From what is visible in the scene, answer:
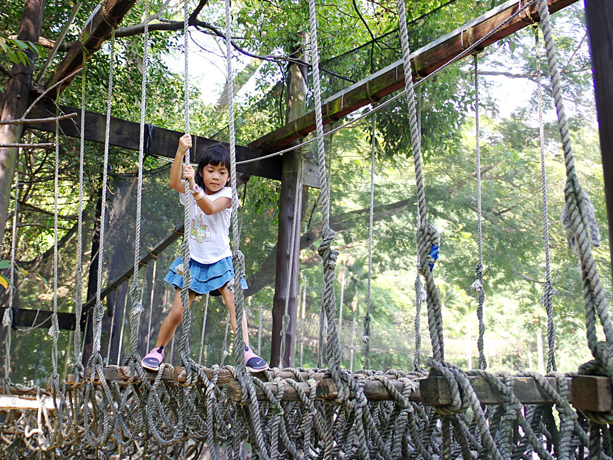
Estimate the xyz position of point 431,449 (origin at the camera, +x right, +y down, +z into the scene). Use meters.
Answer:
(0.34, 0.60, 1.58)

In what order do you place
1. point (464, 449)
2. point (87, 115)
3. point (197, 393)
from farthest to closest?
1. point (87, 115)
2. point (197, 393)
3. point (464, 449)

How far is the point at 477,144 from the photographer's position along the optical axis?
2.15 metres

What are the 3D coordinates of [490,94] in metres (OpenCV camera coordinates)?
(2.55, -1.88, 7.88)

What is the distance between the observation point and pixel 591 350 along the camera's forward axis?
721 millimetres

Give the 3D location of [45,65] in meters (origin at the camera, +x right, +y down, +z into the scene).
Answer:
(-1.36, -0.86, 2.79)

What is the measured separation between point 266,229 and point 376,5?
2689 millimetres

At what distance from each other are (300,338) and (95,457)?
252 inches

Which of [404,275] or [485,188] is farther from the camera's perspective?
[404,275]

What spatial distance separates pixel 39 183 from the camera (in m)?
5.50

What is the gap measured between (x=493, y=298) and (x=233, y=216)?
31.7 feet

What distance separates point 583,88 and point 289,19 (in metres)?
4.63

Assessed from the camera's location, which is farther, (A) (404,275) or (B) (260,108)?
(A) (404,275)

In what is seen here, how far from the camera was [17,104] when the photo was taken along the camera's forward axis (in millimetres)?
2700

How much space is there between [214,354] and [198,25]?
128 inches

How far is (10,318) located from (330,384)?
2206mm

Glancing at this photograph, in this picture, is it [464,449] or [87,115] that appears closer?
[464,449]

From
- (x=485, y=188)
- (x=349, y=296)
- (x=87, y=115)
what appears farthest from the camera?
(x=349, y=296)

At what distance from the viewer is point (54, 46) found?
8.87 feet

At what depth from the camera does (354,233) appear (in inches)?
355

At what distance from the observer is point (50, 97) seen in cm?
289

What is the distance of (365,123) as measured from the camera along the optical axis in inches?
166

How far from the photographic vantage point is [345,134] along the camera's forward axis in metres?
7.77
